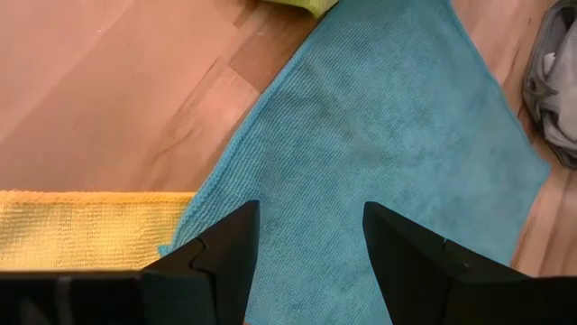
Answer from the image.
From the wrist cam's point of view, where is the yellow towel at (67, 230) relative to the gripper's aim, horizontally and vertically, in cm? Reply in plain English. You point straight at the yellow towel at (67, 230) after moving 10.9 centimeters to the left and 1.6 centimeters down.
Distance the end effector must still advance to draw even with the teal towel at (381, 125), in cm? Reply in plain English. For the fingertips to be even with the teal towel at (381, 125), the arm must advance 11.9 centimeters.
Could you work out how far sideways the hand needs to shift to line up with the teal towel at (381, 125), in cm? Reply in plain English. Centering the tool tip on the teal towel at (381, 125) calls for a sideways translation of 5.8 centimeters to the right.
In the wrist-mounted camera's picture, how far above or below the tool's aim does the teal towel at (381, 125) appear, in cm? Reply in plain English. In the gripper frame, the vertical correction needed to align with the teal towel at (381, 125) is 0.9 centimeters up.
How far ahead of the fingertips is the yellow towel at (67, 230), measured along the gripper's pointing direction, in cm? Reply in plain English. The forward distance from the fingertips along the tool axis to the yellow towel at (67, 230) is 1.4 centimeters.
